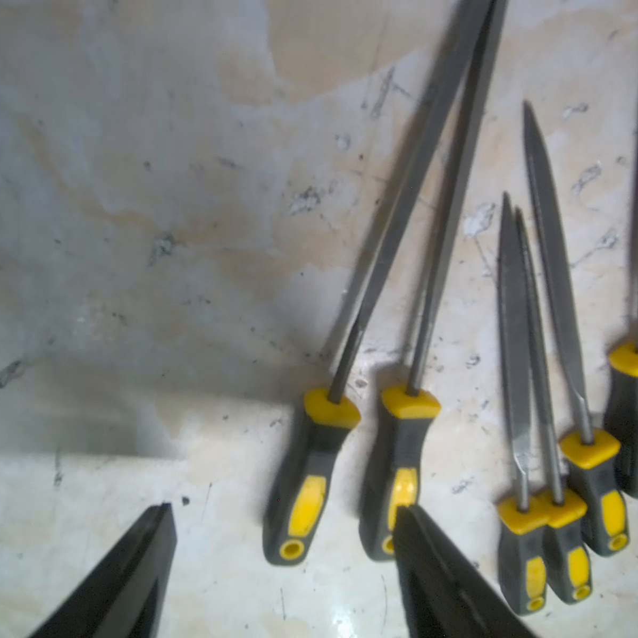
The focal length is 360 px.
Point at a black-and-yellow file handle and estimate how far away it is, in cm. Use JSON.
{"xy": [297, 501], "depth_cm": 11.0}
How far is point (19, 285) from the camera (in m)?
0.088
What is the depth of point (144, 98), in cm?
7.9
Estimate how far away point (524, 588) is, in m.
0.151
